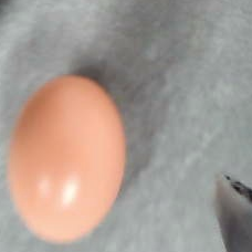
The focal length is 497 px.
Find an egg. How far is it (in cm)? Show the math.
Location: (66, 157)
Edge pixels: (66, 75), (66, 242)
Span in the image = 242 − 75 = 167 px
Real span ≈ 6.0 cm
Distance = focal length × real span / span in the image = 497 × 6.0 / 167 = 17.9 cm
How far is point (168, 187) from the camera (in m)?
0.200
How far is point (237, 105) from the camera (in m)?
0.197
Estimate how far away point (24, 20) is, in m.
0.213
